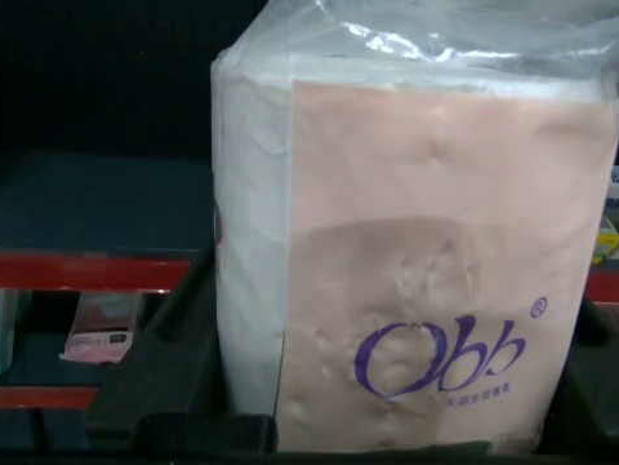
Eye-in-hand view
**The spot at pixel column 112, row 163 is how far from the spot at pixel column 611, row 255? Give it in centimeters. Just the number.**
56.6

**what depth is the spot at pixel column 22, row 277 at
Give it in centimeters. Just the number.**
42.0

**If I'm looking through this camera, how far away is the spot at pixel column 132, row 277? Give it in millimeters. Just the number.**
429

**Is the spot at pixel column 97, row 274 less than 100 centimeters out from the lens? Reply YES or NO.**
YES

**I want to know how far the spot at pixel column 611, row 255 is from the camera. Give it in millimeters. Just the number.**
428

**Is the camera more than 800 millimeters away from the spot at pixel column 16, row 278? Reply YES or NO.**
NO

